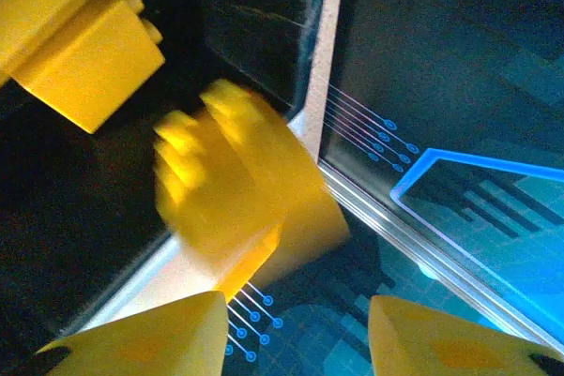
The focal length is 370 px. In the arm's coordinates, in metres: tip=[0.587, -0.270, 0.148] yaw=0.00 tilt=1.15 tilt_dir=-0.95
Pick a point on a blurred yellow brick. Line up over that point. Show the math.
Blurred yellow brick: at (237, 201)
Going straight down, the gripper lands at: (55, 112)
Offset right in the image ~ 0.014 m
Offset up in the image ~ -0.014 m
Image right, in the arm's axes = (cos(yaw), sin(yaw)) = (cos(0.00), sin(0.00)) = (1.000, 0.000)
Image up, in the arm's axes = (-sin(yaw), cos(yaw)) = (0.000, 1.000)
Move = offset right * image right + offset up * image up = 0.014 * (1.000, 0.000) + (-0.014) * (0.000, 1.000) = (0.014, -0.014) m
Target = tip + move = (0.587, -0.270) + (0.014, -0.014) = (0.601, -0.284) m
Distance to move = sqrt(0.014**2 + (-0.014)**2) = 0.01980 m
Lined up before moving (within 0.02 m)? 0.01980 < 0.02, so yes
